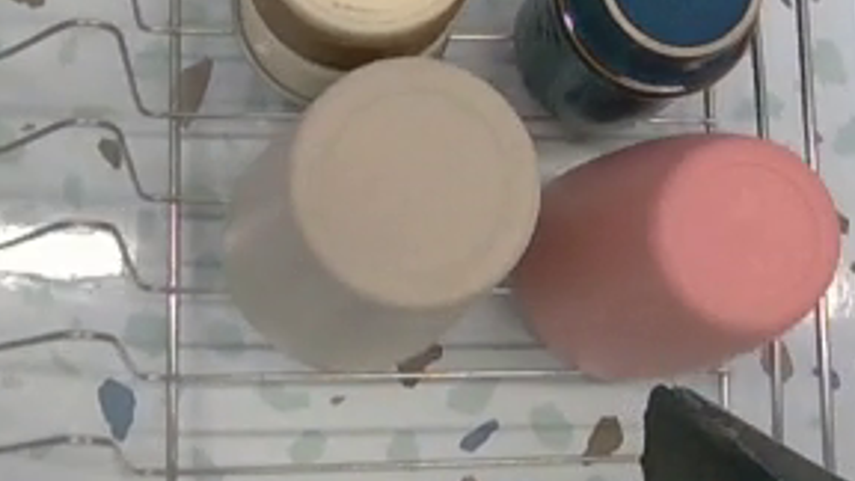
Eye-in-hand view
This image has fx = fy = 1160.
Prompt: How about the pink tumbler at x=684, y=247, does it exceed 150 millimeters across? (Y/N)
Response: N

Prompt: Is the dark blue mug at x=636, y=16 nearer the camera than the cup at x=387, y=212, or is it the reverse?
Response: Pretty sure it's the cup.

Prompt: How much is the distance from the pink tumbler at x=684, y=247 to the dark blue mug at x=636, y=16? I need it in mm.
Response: I get 74 millimeters.

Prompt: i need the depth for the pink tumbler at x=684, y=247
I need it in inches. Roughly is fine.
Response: About 12 inches from the camera.

